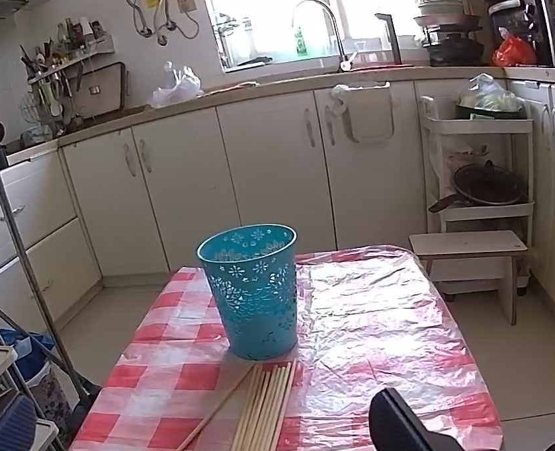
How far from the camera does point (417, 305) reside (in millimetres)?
614

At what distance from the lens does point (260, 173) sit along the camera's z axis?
1.576m

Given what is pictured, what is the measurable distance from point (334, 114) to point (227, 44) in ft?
2.859

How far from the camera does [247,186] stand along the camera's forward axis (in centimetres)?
160.4

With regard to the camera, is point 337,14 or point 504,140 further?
point 337,14

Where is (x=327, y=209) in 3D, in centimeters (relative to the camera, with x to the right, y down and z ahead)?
(19.5, -6.3, 158.8)

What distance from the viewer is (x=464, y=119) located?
1147mm

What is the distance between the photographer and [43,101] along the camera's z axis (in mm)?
1932

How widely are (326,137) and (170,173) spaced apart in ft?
2.111

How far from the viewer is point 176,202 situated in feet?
5.476

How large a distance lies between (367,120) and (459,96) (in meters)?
0.358

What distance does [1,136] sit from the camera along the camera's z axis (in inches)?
59.14

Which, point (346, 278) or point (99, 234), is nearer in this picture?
point (346, 278)

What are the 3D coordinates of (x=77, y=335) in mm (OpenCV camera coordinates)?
(-820, 447, 1492)

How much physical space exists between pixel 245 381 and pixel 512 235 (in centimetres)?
110.1

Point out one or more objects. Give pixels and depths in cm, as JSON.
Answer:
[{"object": "cup", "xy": [255, 291], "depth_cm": 50.5}, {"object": "trolley", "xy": [483, 126], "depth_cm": 113.8}, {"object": "white stool", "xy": [472, 263], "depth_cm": 120.6}]

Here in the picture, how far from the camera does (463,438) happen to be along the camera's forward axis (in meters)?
0.346
